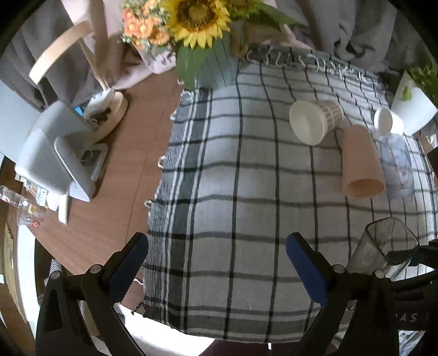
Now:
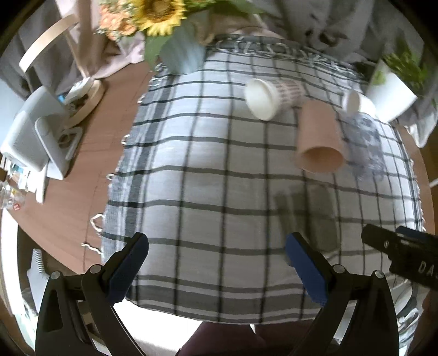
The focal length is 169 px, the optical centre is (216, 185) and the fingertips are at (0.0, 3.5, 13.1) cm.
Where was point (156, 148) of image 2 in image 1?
[200, 174]
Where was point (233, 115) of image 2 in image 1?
[278, 139]
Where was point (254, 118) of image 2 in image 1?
[300, 142]
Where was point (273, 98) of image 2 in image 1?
[322, 124]
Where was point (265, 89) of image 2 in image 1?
[313, 113]
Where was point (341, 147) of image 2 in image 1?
[383, 177]
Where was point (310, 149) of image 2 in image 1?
[357, 181]
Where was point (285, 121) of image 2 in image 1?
[327, 145]
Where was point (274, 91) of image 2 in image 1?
[322, 116]
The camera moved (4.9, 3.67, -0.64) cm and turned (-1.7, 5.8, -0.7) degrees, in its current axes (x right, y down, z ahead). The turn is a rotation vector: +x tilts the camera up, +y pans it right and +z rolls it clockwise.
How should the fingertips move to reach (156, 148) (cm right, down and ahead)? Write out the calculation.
In image 1: (200, 174)
Lens distortion: too large to triangulate
Depth ~ 26.4 cm
Right of the camera ~ -10.1 cm
Down from the camera ~ -6.2 cm
Offset = (right, down, depth) - fingertips = (-10.1, -6.2, 26.4) - (0.0, 3.5, 13.1) = (-10.1, -9.7, 13.3) cm
Between the fingers? no
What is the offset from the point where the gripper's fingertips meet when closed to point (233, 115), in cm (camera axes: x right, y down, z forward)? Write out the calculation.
In image 1: (278, 139)
Lens distortion: too large to triangulate
Depth ~ 27.8 cm
Right of the camera ~ 2.9 cm
Down from the camera ~ -12.3 cm
Offset = (right, down, depth) - fingertips = (2.9, -12.3, 27.8) - (0.0, 3.5, 13.1) = (2.9, -15.8, 14.7) cm
Between the fingers? no
